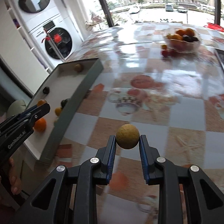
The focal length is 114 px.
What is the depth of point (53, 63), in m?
1.159
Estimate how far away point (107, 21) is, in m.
1.403
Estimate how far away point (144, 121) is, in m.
0.187
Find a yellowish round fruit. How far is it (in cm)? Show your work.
Position in the image: (128, 136)
Edge pixels: (122, 148), (133, 125)
Apparent span = √((133 − 122)² + (148 − 125)²) = 25 px
True span ≈ 2.6 cm
Distance = focal length × true span ÷ apparent span = 114 × 2.6 ÷ 25 = 11.9 cm
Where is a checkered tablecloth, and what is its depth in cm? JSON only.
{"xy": [185, 132], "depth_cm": 15.9}
